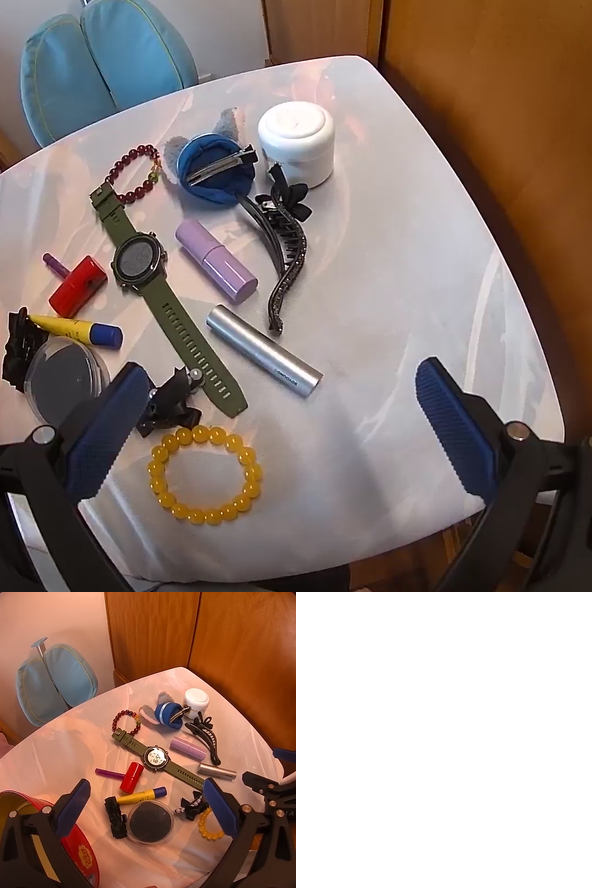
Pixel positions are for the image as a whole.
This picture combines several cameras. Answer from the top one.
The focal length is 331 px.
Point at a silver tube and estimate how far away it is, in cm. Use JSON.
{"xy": [263, 350], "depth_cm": 20.5}
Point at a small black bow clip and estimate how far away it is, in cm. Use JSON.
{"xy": [168, 399], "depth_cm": 18.5}
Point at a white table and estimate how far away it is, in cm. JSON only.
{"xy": [416, 289], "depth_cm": 23.0}
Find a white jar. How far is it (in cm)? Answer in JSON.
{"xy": [298, 143], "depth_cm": 22.4}
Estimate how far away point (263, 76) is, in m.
0.356
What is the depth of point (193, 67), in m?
0.646
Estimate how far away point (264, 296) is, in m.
0.238
